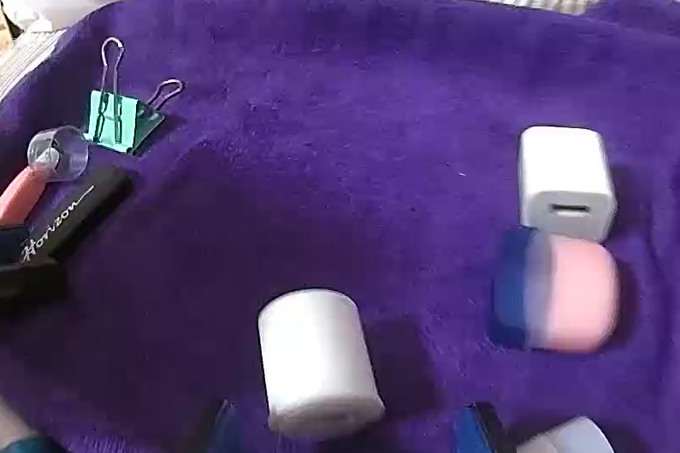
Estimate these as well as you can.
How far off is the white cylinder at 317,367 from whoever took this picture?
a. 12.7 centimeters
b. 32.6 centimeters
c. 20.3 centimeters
a

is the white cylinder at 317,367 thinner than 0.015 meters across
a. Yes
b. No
b

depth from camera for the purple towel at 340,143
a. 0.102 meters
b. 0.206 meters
b

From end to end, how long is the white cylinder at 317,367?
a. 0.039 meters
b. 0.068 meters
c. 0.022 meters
a

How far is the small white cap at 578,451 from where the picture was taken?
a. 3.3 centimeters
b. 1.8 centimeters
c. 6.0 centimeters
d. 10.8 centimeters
d

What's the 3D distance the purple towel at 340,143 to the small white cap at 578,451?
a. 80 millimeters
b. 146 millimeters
b

